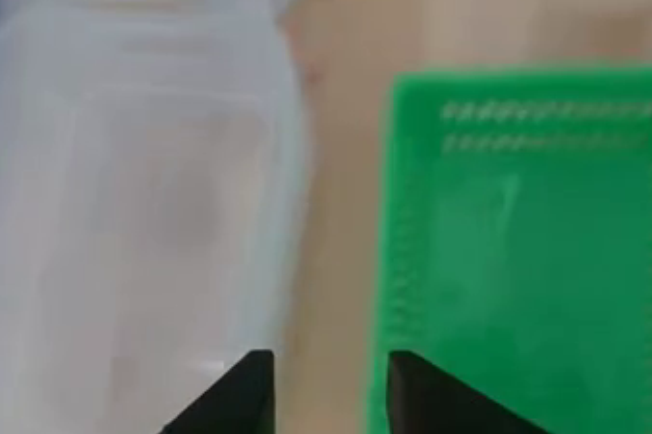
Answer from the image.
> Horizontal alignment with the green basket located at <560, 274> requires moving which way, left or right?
Right
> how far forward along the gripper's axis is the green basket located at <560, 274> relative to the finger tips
Approx. 5.9 in
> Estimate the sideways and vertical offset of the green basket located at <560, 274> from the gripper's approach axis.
Right by 4.3 in, down by 1.3 in
